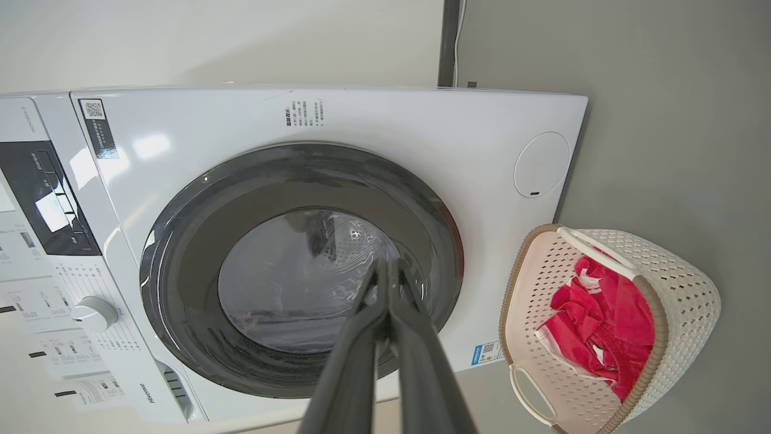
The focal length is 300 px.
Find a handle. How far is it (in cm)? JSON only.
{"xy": [585, 243], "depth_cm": 33.5}
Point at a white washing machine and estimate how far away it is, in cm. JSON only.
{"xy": [215, 201], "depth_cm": 35.6}
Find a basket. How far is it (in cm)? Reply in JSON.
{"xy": [678, 291], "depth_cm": 29.9}
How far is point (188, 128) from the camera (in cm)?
35.0
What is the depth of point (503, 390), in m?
0.802
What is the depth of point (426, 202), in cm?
42.7
